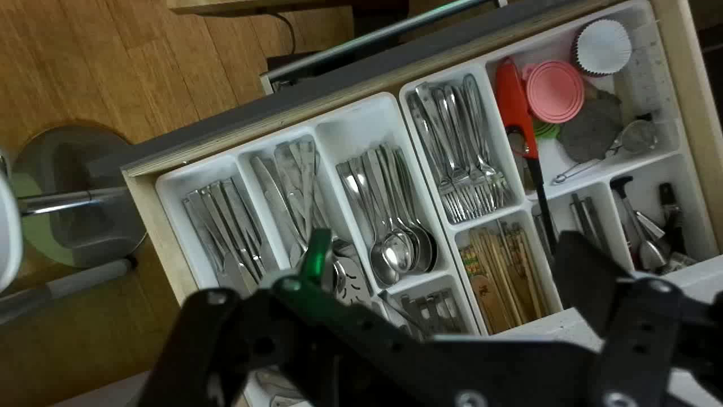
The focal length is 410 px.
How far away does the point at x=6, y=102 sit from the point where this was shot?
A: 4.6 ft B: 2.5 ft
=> A: 4.6 ft
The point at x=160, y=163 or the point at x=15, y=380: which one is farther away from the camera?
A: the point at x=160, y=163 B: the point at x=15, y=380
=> B: the point at x=15, y=380
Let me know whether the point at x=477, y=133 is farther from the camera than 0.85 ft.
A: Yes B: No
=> A: Yes
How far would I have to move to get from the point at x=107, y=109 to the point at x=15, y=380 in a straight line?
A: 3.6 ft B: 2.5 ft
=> A: 3.6 ft
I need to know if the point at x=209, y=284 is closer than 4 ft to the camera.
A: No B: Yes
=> B: Yes
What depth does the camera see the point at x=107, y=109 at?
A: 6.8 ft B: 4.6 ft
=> B: 4.6 ft
